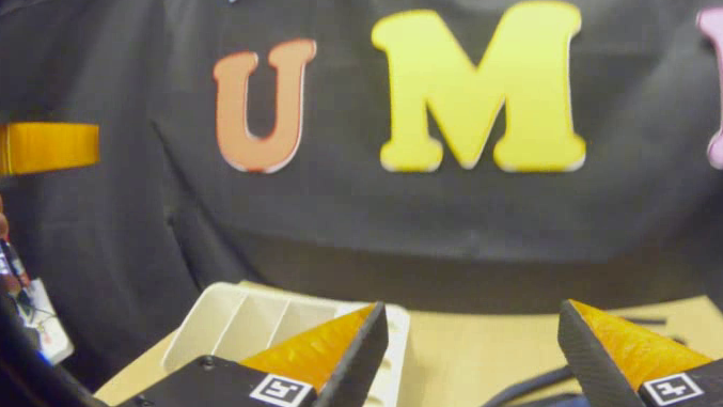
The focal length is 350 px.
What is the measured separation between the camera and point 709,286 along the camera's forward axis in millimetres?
433

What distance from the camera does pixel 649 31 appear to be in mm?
358

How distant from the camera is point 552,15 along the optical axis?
0.431m

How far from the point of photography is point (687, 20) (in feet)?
1.022

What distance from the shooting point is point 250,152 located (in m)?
0.772

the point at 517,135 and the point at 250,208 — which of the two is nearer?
the point at 517,135

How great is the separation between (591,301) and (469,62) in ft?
1.895

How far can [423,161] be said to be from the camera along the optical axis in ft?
2.061

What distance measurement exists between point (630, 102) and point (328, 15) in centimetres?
58.9

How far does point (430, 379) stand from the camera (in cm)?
55.8

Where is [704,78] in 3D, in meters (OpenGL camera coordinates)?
(0.524, 0.230, -0.323)

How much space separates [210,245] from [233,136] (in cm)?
37.9

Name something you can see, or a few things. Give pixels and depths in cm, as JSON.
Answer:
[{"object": "white bookshelf", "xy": [236, 319], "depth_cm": 53.3}, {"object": "pale wooden table", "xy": [471, 366], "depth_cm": 56.3}]

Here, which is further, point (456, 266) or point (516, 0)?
point (456, 266)

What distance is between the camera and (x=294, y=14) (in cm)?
63.2

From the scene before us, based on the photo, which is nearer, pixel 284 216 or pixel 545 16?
pixel 545 16

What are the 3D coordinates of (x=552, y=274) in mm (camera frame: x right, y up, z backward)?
(348, -156, -576)

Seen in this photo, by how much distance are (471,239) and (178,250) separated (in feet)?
2.417
